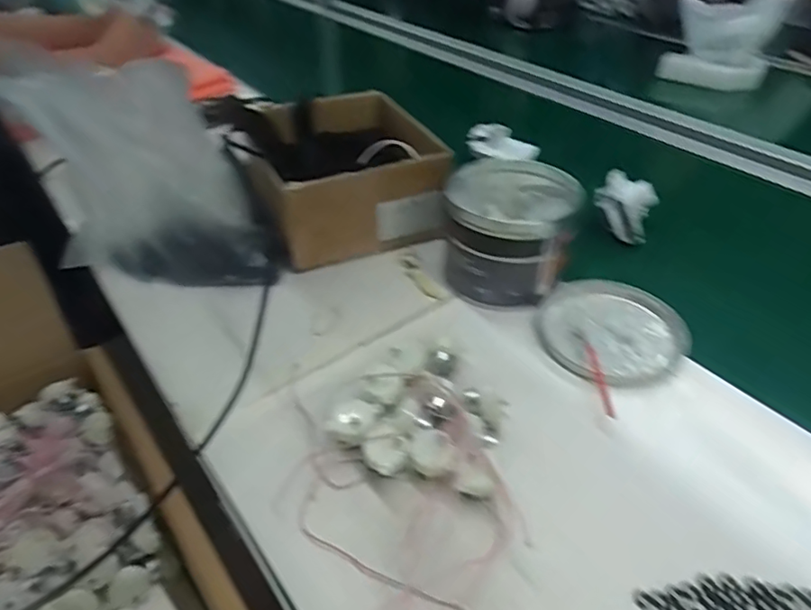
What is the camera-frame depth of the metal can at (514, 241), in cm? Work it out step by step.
Edges: (514, 160), (514, 307)
Physical size parallel to the image plane ≈ 15.0 cm
Size in the image = 307 - 160 = 147 px
Focal length ≈ 560 px
Depth = focal length · physical size / size in the image = 560 · 15.0 / 147 = 57.1 cm
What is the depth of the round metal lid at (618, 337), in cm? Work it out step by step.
Edges: (537, 309), (690, 352)
Physical size parallel to the image plane ≈ 14.9 cm
Size in the image = √((690 - 537)² + (352 - 309)²) = 159 px
Depth = focal length · physical size / size in the image = 560 · 14.9 / 159 = 52.5 cm
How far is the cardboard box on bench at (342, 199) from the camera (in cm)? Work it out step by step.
Edges: (246, 168), (452, 168)
Physical size parallel to the image plane ≈ 24.5 cm
Size in the image = 452 - 246 = 206 px
Depth = focal length · physical size / size in the image = 560 · 24.5 / 206 = 66.6 cm
